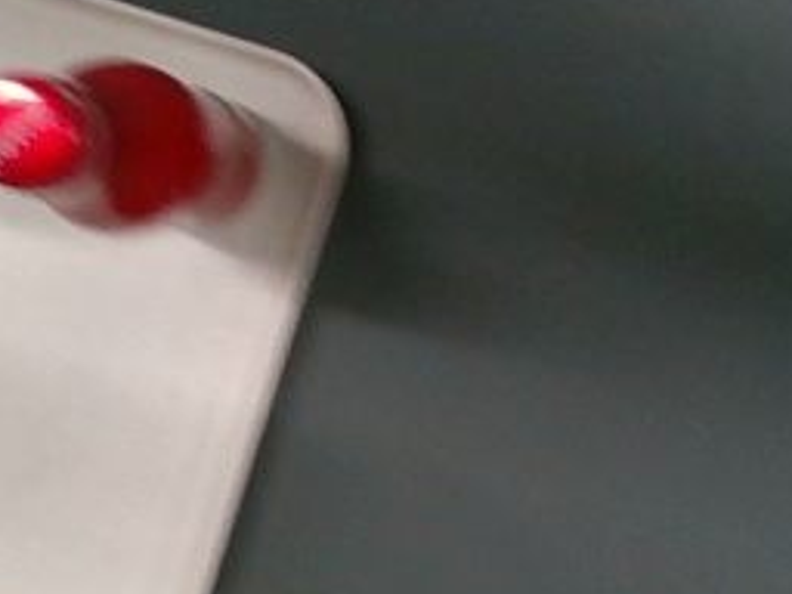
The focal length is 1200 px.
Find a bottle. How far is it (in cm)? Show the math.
Pixel: (112, 140)
Edges: (111, 60), (111, 227)
Size in pixels = 227 - 60 = 167 px
Physical size ~ 4.7 cm
Distance from the camera = focal length * physical size / size in pixels = 1200 * 4.7 / 167 = 33.8 cm
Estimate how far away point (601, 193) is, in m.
0.464
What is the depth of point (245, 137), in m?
0.434
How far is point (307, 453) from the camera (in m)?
0.464
